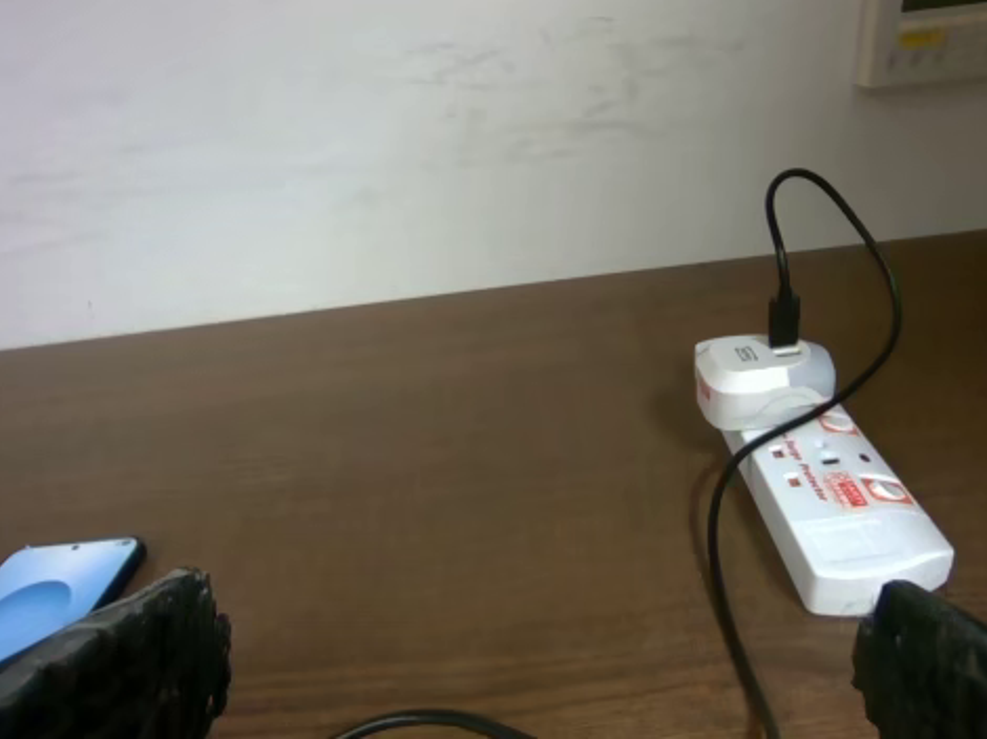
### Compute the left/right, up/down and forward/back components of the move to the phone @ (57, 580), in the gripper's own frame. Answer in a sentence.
It's 9.7 inches to the left, 6.7 inches down and 7.4 inches forward.

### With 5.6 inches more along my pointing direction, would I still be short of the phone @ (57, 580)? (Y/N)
Y.

